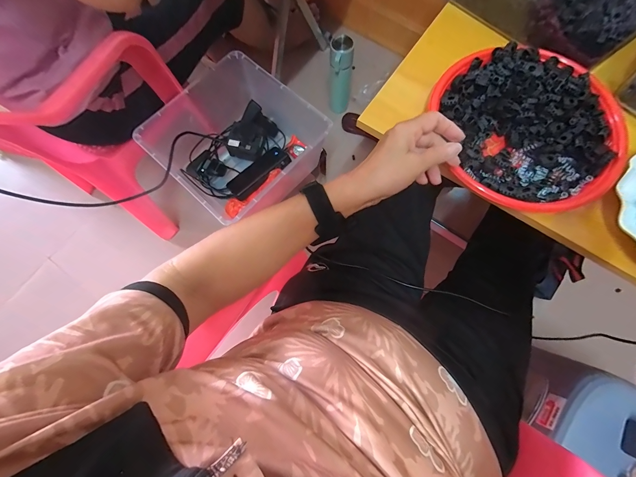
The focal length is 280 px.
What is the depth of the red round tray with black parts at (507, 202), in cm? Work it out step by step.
Endpoints: (426, 109), (622, 110)
True span ≈ 25.2 cm
Span in pixels = sqrt((622 - 426)^2 + (110 - 109)^2) = 196 px
Depth = focal length * true span / span in pixels = 280 * 25.2 / 196 = 36.0 cm
